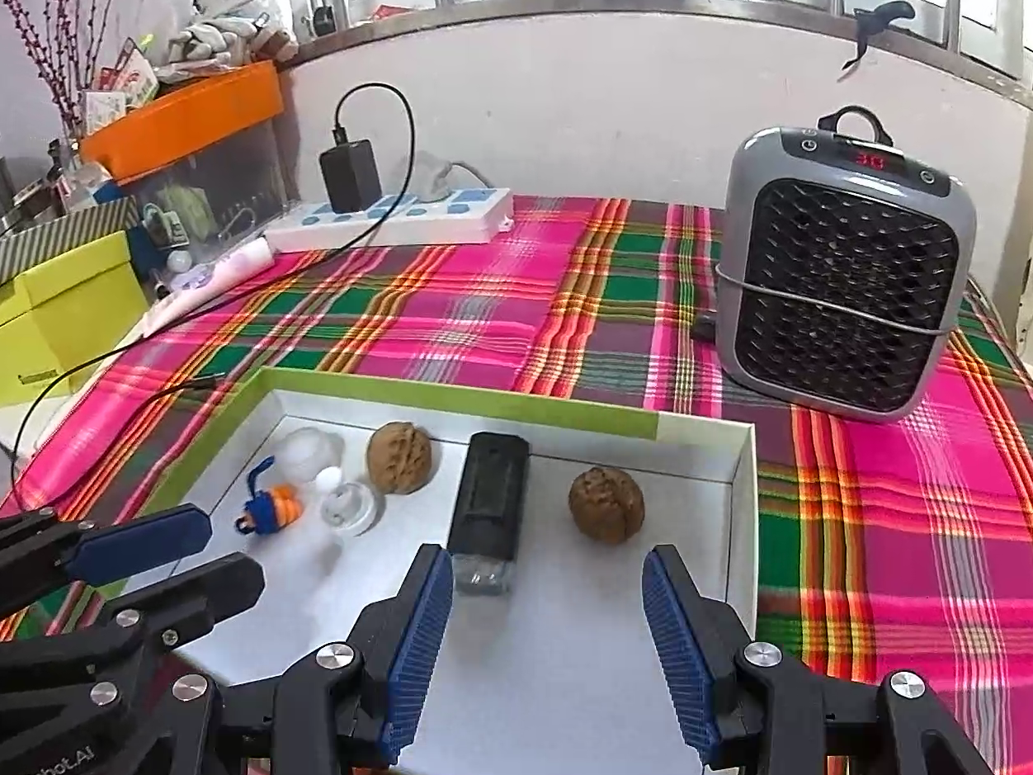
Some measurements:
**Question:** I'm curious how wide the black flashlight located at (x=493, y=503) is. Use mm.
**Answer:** 25 mm

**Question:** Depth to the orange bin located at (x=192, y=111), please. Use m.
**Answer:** 0.357 m

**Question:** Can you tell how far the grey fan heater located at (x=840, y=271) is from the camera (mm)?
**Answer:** 177 mm

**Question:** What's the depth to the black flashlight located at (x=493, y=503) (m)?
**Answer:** 0.182 m

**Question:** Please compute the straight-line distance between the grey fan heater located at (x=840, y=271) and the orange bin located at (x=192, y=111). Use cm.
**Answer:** 58.8 cm

